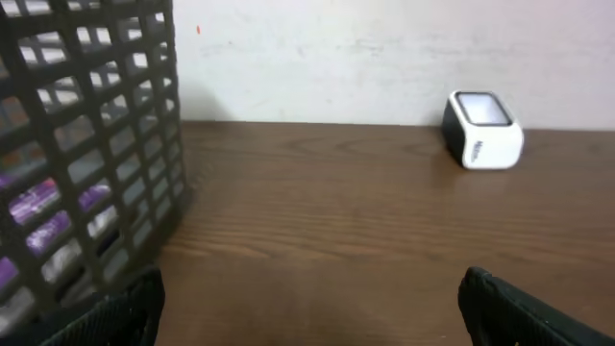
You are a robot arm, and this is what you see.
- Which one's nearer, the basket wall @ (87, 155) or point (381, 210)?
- Pretty sure it's the basket wall @ (87, 155).
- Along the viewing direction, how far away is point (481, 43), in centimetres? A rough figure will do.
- Roughly 54cm from the viewpoint.
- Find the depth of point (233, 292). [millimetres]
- Somewhere near 286mm.
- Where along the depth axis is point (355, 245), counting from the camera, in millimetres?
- I'd say 340mm.
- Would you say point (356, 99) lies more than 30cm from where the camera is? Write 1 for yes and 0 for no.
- 1
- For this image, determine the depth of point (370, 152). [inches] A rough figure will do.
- Roughly 21in.
